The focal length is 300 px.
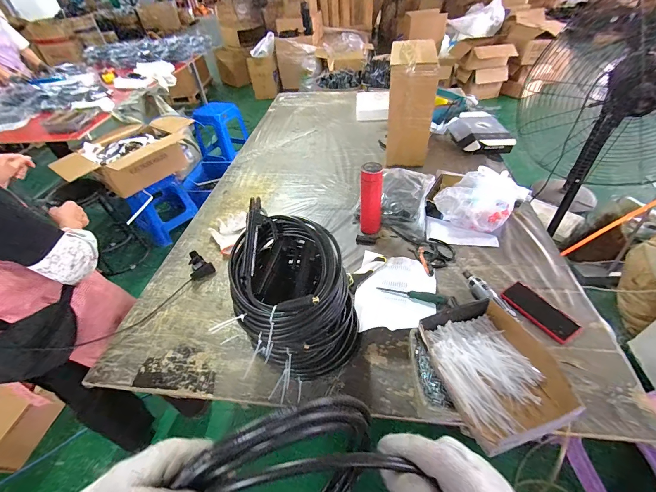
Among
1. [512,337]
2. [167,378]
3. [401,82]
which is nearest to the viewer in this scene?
[512,337]

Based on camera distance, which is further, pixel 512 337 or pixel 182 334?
pixel 182 334

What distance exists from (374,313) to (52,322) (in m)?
0.783

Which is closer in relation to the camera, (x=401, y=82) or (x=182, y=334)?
(x=182, y=334)

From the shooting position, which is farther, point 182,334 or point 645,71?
point 645,71

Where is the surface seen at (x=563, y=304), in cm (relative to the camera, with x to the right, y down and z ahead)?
(59.5, 14.9, 76.3)

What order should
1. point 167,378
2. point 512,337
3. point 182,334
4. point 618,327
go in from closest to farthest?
point 512,337 < point 167,378 < point 182,334 < point 618,327

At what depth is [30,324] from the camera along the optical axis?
706 mm

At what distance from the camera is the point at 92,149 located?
1.838 metres

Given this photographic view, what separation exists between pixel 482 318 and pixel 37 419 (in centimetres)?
167.1

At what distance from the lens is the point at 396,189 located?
1.058m

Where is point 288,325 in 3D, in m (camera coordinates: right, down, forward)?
(-0.074, 0.149, 0.565)

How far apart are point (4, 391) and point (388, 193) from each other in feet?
5.122

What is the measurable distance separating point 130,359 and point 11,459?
994 millimetres

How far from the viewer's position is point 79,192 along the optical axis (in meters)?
1.600

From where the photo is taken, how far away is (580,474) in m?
1.056

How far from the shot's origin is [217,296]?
2.818 ft

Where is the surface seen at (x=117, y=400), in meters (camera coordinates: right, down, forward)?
(-0.748, 0.549, 1.071)

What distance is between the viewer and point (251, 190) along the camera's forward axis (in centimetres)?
123.3

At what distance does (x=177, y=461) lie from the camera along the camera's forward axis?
221 mm

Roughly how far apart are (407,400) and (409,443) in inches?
17.85

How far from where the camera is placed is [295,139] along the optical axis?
155.6cm

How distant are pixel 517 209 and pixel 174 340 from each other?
3.702 feet
